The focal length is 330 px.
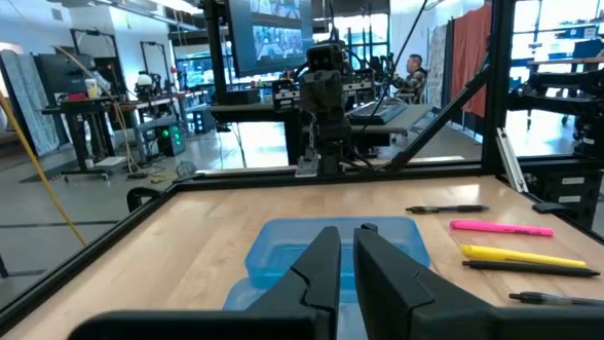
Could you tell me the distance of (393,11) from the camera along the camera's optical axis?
4200mm

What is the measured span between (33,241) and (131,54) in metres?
3.329

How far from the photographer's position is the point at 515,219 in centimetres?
52.2

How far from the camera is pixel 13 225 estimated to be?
2.923 m

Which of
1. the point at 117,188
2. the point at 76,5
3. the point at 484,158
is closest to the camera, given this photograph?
the point at 484,158

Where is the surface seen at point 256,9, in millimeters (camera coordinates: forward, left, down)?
(1294, 175, -615)

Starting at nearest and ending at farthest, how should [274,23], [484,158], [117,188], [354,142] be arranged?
[484,158] → [354,142] → [274,23] → [117,188]

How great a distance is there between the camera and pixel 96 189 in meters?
3.740

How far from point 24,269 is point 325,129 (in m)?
2.451

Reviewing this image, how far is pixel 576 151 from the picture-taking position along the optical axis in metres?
0.770

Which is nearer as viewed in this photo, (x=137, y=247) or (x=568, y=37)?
(x=137, y=247)

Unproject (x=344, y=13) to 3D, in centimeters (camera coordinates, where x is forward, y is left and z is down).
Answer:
(424.3, -54.4, -197.8)

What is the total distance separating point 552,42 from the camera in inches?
160.69

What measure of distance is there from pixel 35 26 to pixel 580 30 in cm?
708.5

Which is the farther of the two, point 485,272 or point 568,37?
point 568,37

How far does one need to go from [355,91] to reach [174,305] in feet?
1.505

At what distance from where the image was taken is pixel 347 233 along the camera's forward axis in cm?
47.1

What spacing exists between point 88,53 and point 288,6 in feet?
13.474

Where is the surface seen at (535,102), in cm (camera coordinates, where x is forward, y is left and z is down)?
(87.2, -62.7, -18.2)

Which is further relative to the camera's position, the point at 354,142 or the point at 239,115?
the point at 239,115

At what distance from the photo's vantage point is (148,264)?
0.489m

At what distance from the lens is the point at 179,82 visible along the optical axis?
4997mm

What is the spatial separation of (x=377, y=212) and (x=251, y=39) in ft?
3.083
